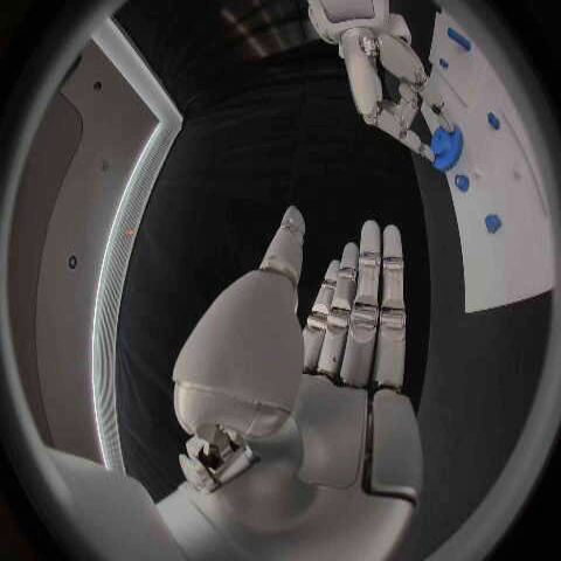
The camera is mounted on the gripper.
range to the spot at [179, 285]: 0.72 metres
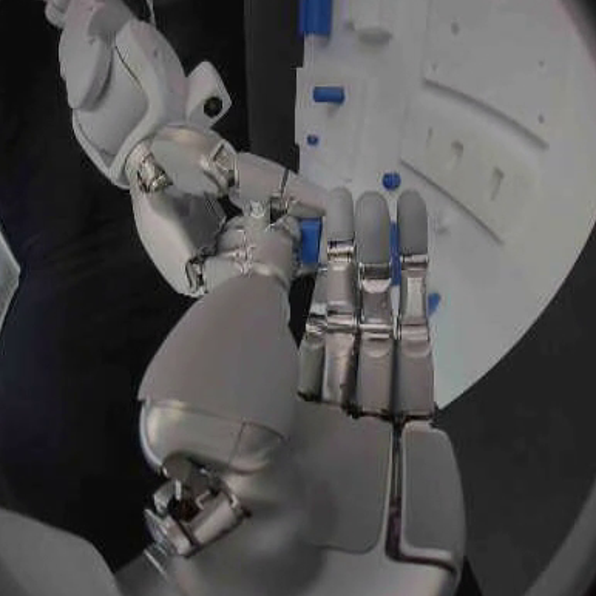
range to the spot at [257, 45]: 0.36 metres
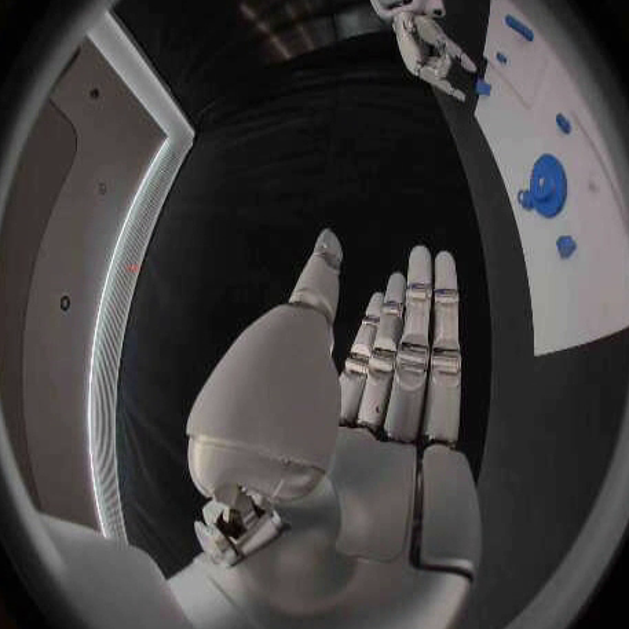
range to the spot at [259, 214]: 0.75 metres
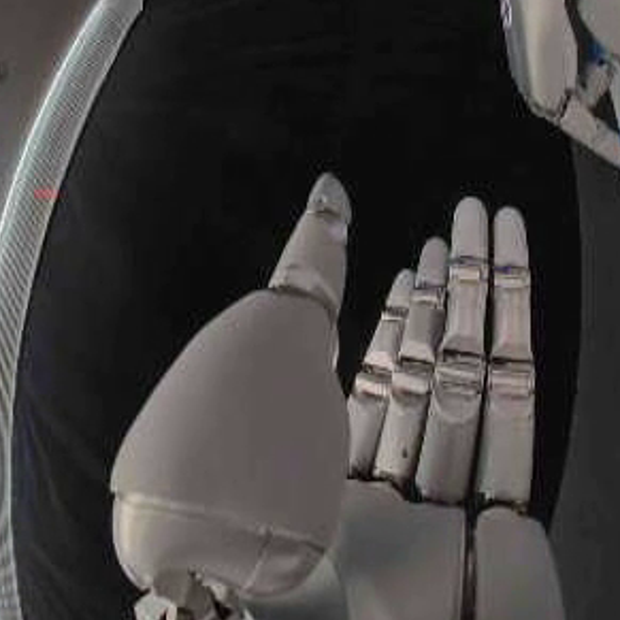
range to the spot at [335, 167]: 0.64 metres
